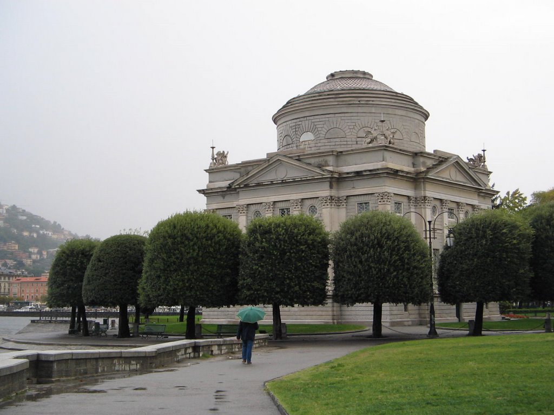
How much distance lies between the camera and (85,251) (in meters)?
66.2

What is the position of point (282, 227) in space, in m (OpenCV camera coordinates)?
(0.39, 1.38, 51.34)

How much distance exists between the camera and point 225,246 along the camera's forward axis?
52812mm

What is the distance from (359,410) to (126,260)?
150ft

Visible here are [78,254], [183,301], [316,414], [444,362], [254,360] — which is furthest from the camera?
[78,254]

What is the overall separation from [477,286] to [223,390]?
1317 inches

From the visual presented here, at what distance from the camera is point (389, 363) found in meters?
25.1

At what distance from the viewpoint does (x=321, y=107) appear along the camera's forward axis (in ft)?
241

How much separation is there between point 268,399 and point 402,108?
5895cm

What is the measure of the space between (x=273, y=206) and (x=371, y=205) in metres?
9.78

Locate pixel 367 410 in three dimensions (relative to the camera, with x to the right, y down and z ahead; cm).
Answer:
(186, 420, 1559)

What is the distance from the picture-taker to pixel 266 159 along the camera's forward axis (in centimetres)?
7025

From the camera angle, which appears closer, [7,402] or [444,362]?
[7,402]

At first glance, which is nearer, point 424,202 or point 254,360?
point 254,360

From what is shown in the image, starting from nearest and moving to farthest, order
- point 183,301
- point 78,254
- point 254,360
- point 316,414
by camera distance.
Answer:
point 316,414 < point 254,360 < point 183,301 < point 78,254

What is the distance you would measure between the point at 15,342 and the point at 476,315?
32744 millimetres

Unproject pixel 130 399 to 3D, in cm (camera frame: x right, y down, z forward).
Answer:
(-358, 470, 1848)

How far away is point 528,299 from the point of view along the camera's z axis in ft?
176

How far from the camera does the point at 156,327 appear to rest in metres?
56.3

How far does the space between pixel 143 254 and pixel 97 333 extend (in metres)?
8.27

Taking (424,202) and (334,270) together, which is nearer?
(334,270)

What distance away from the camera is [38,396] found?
18344 mm

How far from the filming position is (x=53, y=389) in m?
19.7
